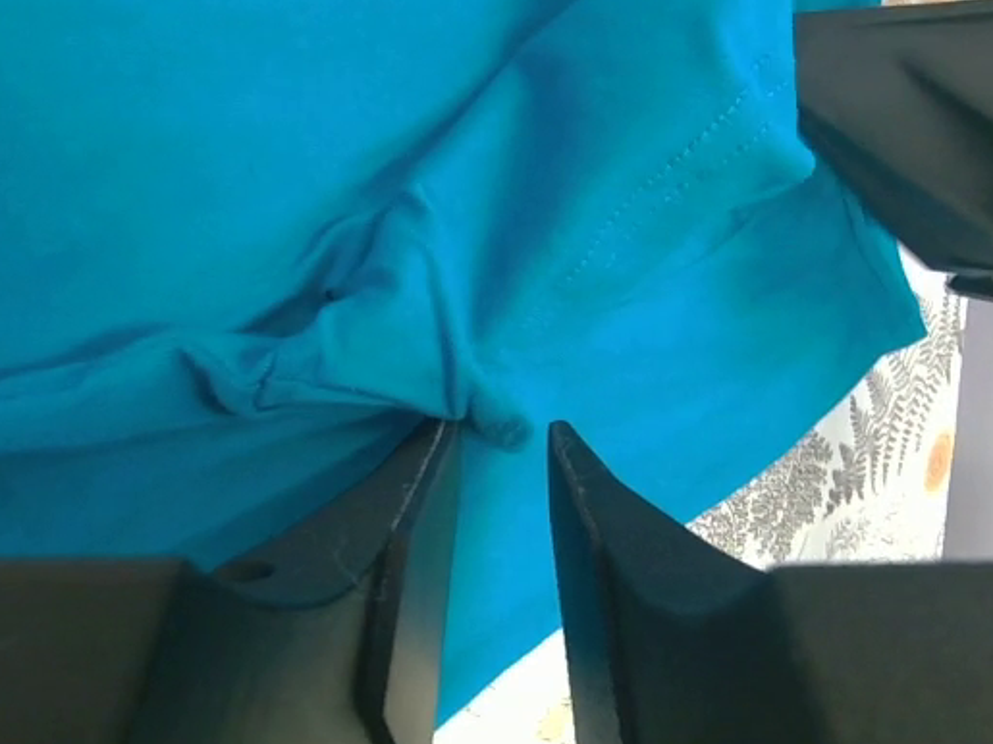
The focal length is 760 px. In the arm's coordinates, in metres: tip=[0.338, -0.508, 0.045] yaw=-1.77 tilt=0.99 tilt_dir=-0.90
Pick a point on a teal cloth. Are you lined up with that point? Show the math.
Teal cloth: at (294, 168)
Where the gripper would land, going straight down: (494, 435)
Gap right in the picture ≈ -0.035 m
Gap up in the picture ≈ 0.051 m
Picture right, in the arm's axes = (cos(yaw), sin(yaw)) = (cos(-1.77), sin(-1.77)) = (-0.198, -0.980)
Picture up, in the arm's axes = (-sin(yaw), cos(yaw)) = (0.980, -0.198)
Move = gap right × picture right + gap up × picture up = -0.035 × (-0.198, -0.980) + 0.051 × (0.980, -0.198) = (0.057, 0.024) m
Target = tip + move = (0.338, -0.508) + (0.057, 0.024) = (0.395, -0.484) m
Length of the move = √(0.057² + 0.024²) = 0.062 m
Lined up (within 0.02 m)? 0.062 ≥ 0.02, so no
